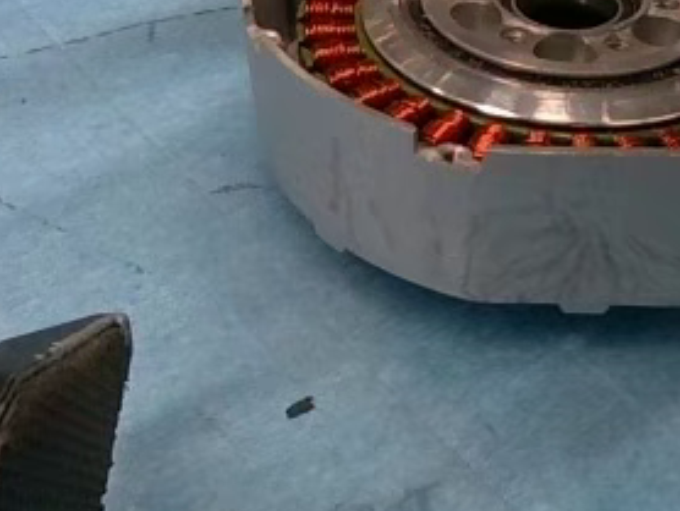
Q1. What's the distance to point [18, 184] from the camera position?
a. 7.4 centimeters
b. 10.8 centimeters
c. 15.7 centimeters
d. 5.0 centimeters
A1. c

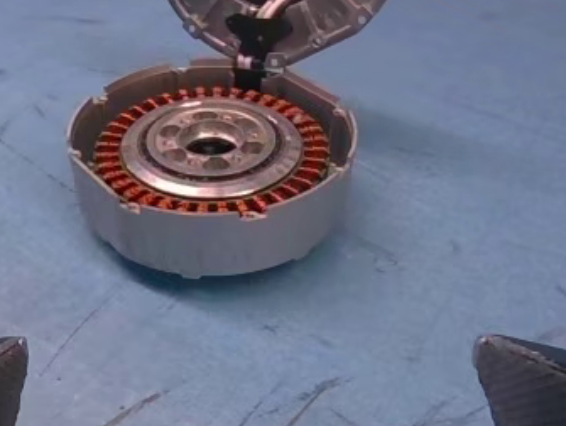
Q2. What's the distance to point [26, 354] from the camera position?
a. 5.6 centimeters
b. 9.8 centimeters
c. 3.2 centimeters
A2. b

